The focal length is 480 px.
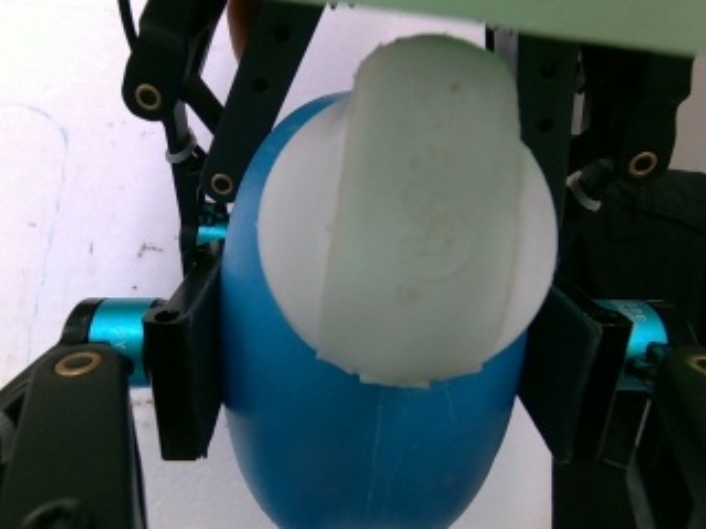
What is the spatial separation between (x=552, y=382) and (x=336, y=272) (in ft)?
0.163

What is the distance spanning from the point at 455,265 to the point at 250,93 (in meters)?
0.088

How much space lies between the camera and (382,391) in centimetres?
7.6

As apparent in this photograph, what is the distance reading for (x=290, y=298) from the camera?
0.070 meters

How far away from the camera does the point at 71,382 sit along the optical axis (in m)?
0.063

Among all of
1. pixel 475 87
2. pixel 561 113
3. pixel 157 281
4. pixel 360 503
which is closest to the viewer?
pixel 475 87

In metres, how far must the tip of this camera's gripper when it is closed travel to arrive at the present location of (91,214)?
0.228

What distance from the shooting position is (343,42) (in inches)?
11.92

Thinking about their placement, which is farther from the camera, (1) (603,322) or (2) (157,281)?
(2) (157,281)

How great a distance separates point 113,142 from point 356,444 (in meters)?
0.271

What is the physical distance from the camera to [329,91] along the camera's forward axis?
298mm

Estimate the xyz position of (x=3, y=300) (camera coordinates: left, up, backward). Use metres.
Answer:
(0.202, -0.021, -0.262)

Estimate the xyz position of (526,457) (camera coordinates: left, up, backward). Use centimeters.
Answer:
(-9.6, -10.7, -27.1)

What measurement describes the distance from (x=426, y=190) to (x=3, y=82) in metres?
0.333

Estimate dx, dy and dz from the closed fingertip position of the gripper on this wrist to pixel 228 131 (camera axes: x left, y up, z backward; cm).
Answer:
(3.8, 3.9, -2.0)

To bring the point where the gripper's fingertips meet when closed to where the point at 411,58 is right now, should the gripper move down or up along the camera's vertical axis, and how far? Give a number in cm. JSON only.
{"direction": "up", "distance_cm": 2.9}

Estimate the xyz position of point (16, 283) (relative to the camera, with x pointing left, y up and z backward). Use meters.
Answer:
(0.196, -0.011, -0.264)

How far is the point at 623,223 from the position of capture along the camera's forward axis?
0.400 meters

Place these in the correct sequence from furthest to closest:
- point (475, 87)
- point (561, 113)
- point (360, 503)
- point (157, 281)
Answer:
1. point (157, 281)
2. point (561, 113)
3. point (360, 503)
4. point (475, 87)

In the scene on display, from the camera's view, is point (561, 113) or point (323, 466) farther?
point (561, 113)

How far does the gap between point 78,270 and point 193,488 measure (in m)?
0.140

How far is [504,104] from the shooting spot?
2.50 inches

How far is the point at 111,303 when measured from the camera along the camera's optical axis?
8.2 cm

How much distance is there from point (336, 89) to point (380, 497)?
262 mm

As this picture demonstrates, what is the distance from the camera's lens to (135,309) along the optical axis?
80 mm

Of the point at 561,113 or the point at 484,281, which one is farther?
the point at 561,113

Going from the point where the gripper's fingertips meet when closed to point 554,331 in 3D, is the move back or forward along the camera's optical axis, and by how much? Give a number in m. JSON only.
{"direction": "back", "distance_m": 0.024}
